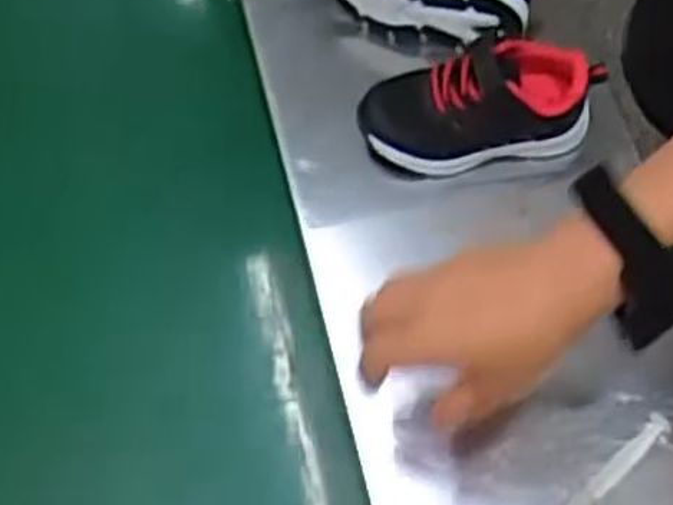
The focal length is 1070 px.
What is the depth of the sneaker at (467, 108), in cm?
71.9
